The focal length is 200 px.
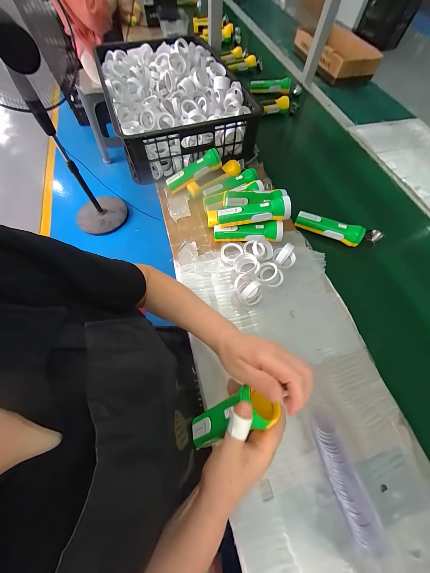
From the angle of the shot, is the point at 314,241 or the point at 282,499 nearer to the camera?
the point at 282,499

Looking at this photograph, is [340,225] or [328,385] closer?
[328,385]

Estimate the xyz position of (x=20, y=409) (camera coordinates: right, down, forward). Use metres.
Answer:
(-0.144, 0.091, 0.148)

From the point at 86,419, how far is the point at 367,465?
43.1 centimetres

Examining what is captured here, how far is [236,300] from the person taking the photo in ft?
1.469

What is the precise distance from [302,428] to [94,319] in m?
0.378

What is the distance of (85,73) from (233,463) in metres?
2.137

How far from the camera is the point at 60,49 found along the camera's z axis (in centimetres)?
147.5

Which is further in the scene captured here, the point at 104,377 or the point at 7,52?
the point at 7,52

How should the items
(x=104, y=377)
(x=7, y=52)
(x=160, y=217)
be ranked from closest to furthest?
(x=104, y=377)
(x=7, y=52)
(x=160, y=217)

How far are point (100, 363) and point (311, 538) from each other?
39.6cm

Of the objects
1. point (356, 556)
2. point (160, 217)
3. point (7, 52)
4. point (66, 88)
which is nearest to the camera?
point (356, 556)

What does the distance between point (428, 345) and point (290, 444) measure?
65.2 centimetres

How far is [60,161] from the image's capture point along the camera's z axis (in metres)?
1.890

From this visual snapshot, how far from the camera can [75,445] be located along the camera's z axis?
0.164 meters

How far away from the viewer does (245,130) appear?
56.5cm

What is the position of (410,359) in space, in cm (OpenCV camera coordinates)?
(65.8, 24.7, 67.5)

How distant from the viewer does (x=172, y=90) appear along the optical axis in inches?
25.19

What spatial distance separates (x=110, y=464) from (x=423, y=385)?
89.8 cm

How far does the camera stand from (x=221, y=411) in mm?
295

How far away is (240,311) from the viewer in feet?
1.437

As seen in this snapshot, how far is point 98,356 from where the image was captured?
0.200 metres

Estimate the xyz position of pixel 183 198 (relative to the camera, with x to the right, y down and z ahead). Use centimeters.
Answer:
(-9.0, -25.3, 57.3)
